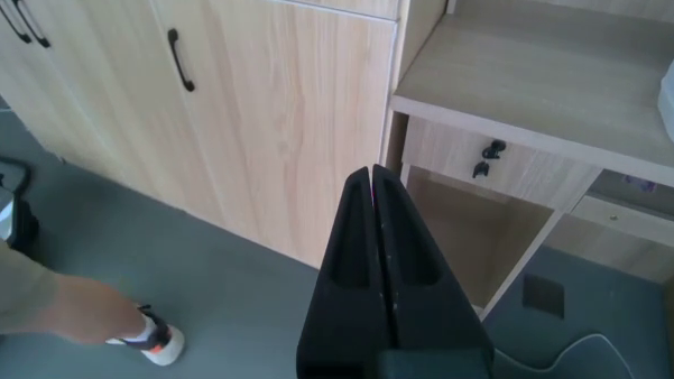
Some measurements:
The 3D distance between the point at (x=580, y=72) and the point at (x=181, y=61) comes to 66.8 cm.
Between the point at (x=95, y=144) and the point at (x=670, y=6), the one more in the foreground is the point at (x=670, y=6).
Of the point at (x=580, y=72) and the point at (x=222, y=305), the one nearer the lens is the point at (x=580, y=72).
